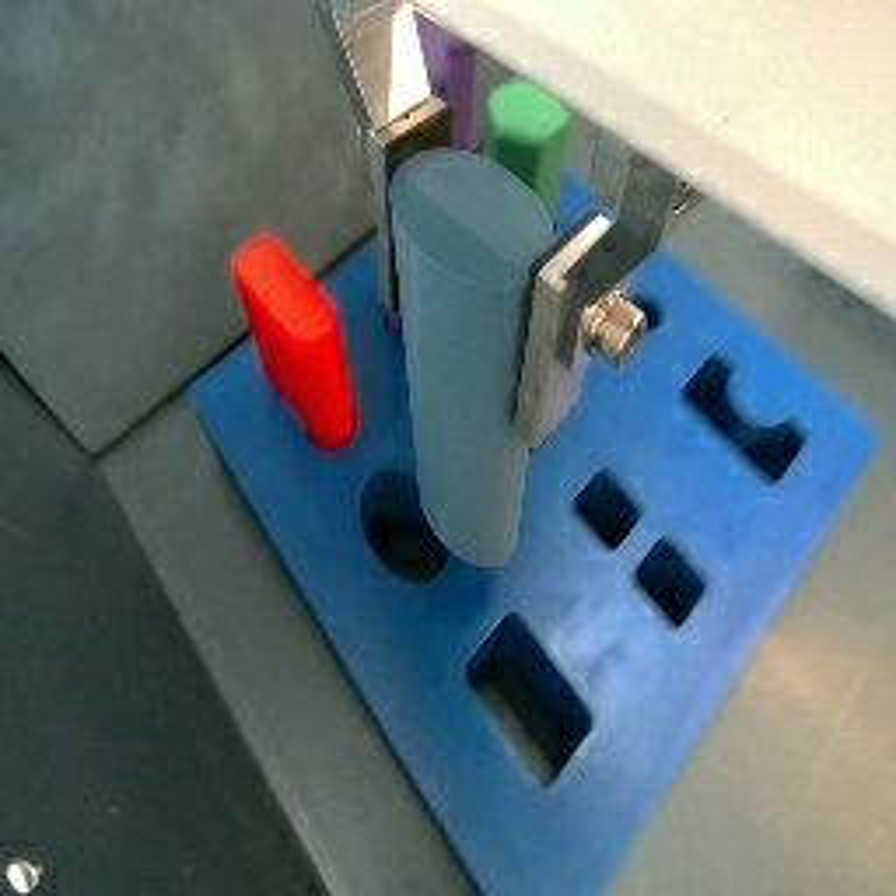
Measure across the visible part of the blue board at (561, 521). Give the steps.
Actual size ≈ 23.7 cm
Opposite edges: (342, 656), (807, 371)
Size in pixels = √((807 - 342)² + (656 - 371)²) = 545 px
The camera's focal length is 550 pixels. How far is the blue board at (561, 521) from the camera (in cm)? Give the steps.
Distance from the camera = focal length · actual size / size in pixels = 550 · 23.7 / 545 = 23.9 cm
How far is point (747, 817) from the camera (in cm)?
22.8
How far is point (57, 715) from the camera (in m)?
0.16
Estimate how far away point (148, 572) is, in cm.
27.0
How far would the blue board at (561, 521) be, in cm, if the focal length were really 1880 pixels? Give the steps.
Distance from the camera = focal length · actual size / size in pixels = 1880 · 23.7 / 545 = 81.8 cm
